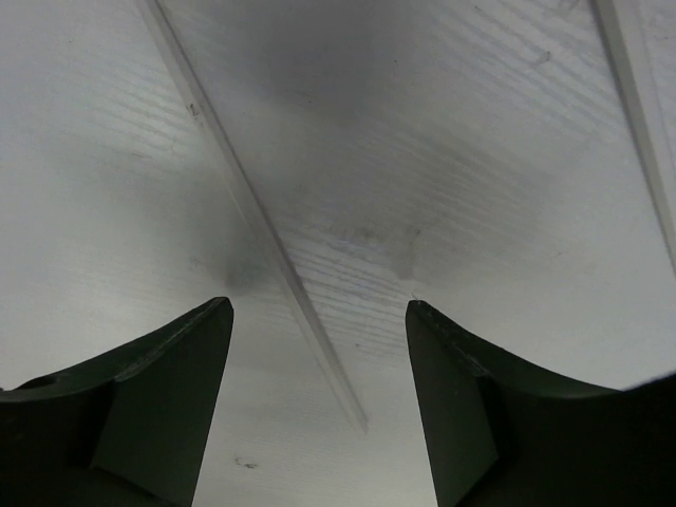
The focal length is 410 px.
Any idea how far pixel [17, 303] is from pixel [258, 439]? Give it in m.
0.137
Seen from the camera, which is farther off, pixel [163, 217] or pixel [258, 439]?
pixel [258, 439]
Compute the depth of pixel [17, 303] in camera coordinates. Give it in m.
0.155
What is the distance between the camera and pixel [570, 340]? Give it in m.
0.180
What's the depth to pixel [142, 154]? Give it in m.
0.118
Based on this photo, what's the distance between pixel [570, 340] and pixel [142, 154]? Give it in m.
0.184
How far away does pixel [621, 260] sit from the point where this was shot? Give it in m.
0.150
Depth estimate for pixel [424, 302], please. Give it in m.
0.139
